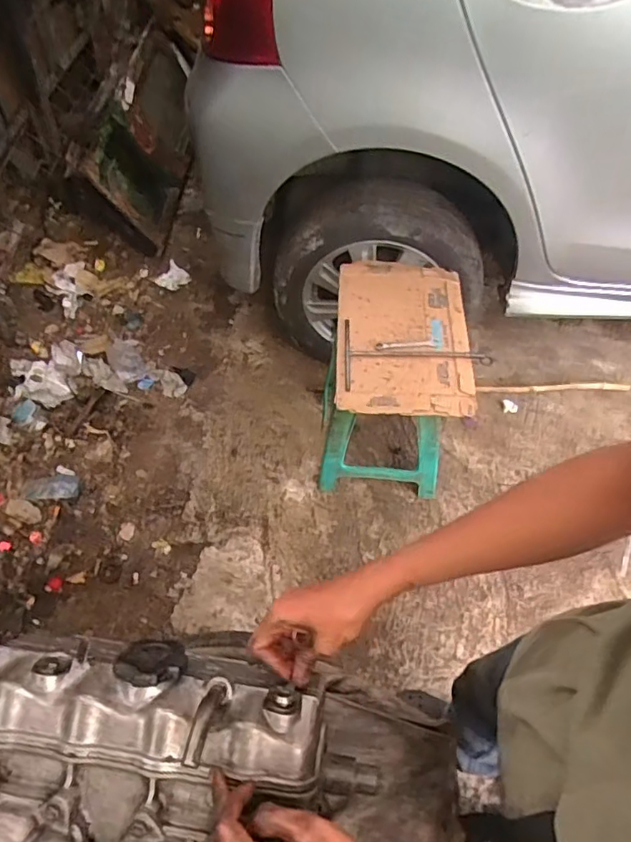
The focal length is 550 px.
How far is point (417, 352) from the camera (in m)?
1.208
